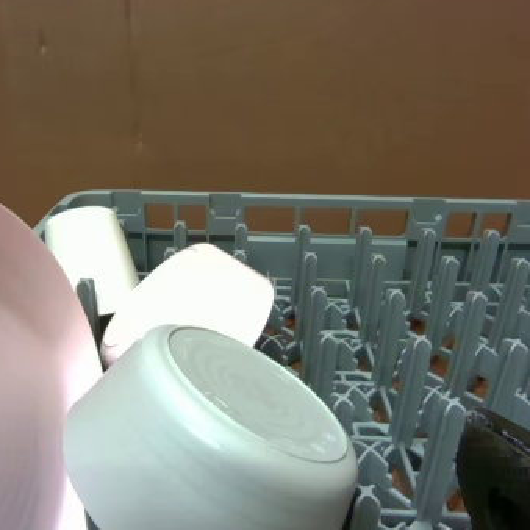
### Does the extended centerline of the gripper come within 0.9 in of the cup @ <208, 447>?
Nope.

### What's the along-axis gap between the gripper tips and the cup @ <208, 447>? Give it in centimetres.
I'd say 4.6 cm.

